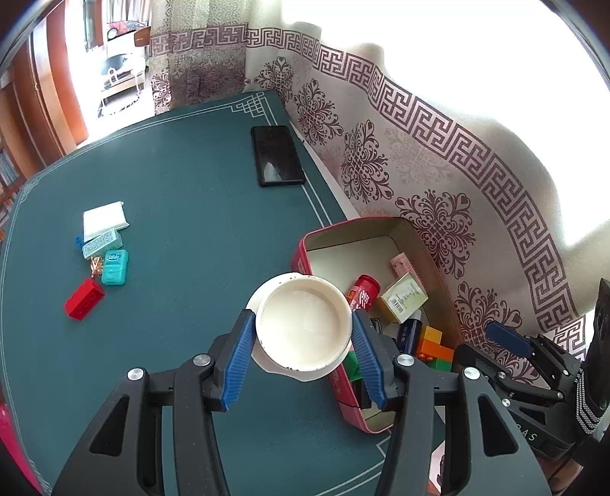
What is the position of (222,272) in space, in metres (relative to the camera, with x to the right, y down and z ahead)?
(-0.102, 0.022, 0.287)

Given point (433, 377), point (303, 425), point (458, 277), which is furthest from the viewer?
point (458, 277)

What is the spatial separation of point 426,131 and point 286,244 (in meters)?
0.231

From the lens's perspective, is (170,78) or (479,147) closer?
(479,147)

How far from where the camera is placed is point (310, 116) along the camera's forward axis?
14.84 inches

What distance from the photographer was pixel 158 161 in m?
0.348

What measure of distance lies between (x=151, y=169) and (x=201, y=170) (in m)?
0.101

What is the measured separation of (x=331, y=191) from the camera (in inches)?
15.02

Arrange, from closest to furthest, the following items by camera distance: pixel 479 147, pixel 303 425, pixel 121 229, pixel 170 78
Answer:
pixel 479 147
pixel 303 425
pixel 121 229
pixel 170 78

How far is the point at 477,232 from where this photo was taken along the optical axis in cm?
22.6

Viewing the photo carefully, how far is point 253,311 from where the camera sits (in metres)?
0.112

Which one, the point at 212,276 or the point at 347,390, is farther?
the point at 212,276

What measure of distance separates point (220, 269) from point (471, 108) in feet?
1.148

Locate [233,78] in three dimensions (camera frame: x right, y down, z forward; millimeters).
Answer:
(-153, -399, 402)

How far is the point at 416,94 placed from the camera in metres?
0.183

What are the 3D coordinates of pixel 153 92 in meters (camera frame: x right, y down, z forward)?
(-0.316, -0.346, 0.332)

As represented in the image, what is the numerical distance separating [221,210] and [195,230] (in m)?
0.049

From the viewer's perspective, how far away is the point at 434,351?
25.6cm

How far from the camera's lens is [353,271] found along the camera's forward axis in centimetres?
32.0

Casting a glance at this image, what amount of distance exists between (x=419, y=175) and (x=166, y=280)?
0.347 metres

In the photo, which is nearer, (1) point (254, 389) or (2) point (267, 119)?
(1) point (254, 389)

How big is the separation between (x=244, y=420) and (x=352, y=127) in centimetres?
43.0

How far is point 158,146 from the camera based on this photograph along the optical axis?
363mm
